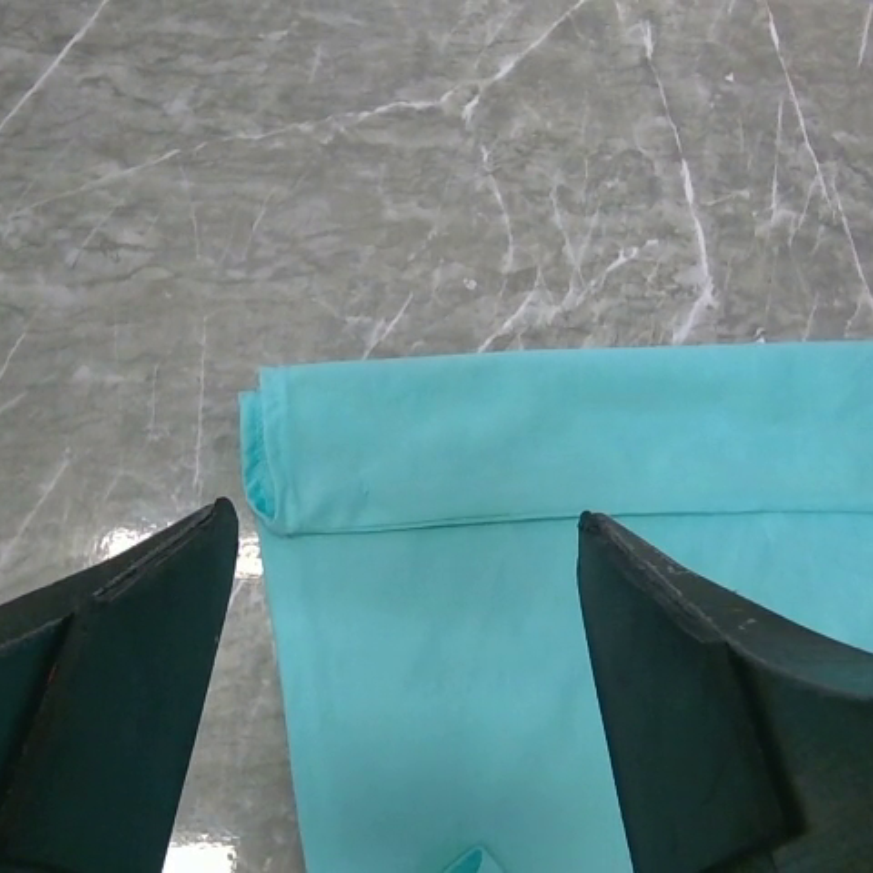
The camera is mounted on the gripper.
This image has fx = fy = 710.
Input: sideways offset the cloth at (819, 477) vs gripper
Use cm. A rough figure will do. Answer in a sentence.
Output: The left-right offset of the cloth at (819, 477) with respect to the end effector is 22 cm right.
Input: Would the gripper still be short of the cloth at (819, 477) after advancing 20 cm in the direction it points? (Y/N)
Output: N.
